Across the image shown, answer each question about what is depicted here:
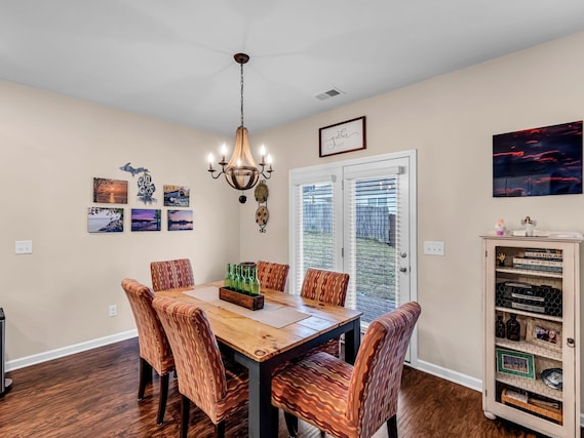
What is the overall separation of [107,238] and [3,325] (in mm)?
1252

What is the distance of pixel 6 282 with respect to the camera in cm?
276

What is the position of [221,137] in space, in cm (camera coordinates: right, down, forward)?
(-108, -122, 457)

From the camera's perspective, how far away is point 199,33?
214 cm

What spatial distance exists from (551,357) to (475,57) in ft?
7.48

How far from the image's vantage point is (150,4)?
184cm

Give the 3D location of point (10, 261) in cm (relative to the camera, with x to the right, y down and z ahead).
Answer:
(-268, 40, 279)

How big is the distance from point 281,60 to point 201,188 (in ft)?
7.70

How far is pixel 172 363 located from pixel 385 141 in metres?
2.81

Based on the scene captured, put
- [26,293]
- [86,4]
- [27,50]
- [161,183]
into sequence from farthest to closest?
[161,183], [26,293], [27,50], [86,4]

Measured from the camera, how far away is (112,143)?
3.47 meters

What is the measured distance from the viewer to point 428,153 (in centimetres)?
294

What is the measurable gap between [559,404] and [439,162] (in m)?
1.95

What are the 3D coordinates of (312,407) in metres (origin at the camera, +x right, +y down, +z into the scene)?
(0.11, 1.01, 1.65)

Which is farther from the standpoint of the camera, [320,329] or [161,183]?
[161,183]

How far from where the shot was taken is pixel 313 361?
203 cm

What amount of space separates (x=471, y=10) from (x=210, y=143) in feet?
11.1

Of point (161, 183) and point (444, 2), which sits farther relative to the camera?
point (161, 183)

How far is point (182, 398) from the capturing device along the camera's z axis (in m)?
1.91

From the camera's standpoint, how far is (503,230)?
2.38 meters

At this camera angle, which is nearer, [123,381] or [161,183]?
[123,381]

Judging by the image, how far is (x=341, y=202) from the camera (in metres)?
3.57

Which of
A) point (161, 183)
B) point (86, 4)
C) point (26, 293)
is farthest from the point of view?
point (161, 183)
